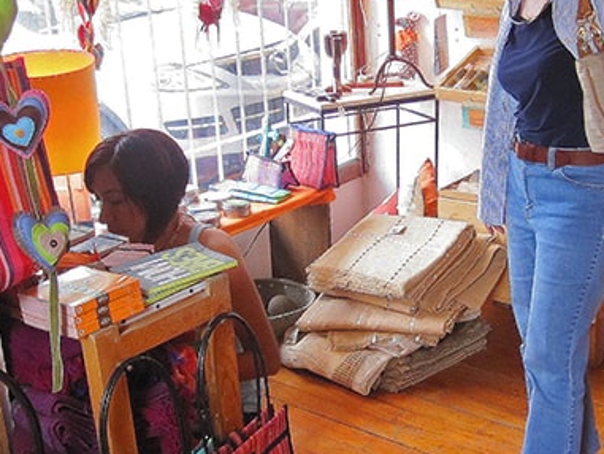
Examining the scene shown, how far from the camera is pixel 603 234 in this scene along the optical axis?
2.48 m

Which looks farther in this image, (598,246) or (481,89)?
(481,89)

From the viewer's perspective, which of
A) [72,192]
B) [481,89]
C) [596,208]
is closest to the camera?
[596,208]

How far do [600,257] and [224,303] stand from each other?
0.94m

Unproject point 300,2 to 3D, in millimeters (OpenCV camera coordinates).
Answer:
(-4, -855, 4312)

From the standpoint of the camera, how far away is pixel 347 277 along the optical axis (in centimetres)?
375

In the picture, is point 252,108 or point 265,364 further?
point 252,108

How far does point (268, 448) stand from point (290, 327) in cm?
183

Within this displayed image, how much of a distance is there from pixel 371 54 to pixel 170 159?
86.6 inches

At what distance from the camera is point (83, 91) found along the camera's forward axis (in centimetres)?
279

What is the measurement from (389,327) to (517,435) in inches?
23.0

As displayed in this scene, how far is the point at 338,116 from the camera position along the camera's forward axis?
4339 mm

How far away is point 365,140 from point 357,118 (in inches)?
5.0

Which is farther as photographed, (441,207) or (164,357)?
(441,207)

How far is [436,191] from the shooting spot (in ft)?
13.6

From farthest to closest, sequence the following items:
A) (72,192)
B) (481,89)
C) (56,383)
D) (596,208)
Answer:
1. (481,89)
2. (72,192)
3. (596,208)
4. (56,383)

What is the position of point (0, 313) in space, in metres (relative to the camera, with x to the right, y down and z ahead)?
(-0.53, 0.15, 2.04)

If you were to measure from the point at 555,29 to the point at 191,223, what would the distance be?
36.2 inches

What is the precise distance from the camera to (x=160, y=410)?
209 cm

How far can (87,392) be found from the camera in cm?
211

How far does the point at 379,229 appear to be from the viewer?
395cm

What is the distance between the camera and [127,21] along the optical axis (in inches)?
146

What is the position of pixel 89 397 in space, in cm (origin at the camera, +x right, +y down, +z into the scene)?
(-39, 31, 209)
